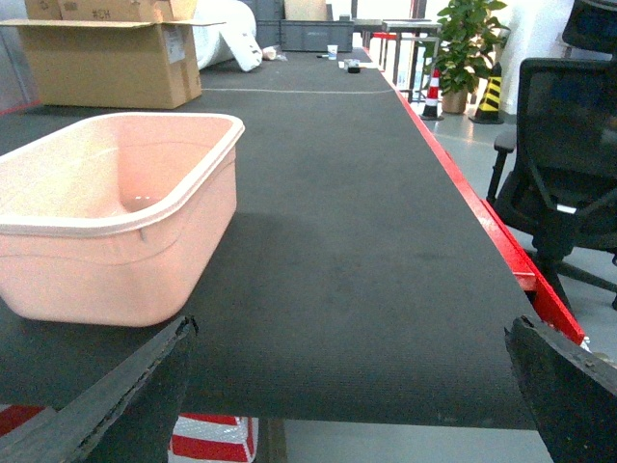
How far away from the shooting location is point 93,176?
0.547 metres

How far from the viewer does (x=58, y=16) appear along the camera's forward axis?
1175 mm

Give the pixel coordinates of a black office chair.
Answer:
(568, 154)

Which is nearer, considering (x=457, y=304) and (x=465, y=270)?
(x=457, y=304)

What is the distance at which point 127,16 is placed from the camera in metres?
1.135

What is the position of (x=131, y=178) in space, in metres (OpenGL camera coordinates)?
(-0.281, 0.097, -0.598)

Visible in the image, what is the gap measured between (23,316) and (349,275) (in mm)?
353

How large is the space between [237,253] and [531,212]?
52.16 inches

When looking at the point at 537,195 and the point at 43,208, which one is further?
the point at 537,195

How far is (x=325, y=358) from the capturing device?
0.378 m

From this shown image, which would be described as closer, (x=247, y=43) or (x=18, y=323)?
(x=18, y=323)

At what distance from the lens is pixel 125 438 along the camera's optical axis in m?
0.070

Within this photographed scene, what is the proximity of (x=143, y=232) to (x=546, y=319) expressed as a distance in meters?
0.458

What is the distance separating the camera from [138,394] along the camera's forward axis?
0.239 ft

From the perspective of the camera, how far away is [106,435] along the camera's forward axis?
0.064m

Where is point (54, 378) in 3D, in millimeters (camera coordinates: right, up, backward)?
(-245, -130, -367)

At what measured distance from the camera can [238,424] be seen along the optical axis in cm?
89.0

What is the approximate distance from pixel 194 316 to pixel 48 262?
5.70 inches
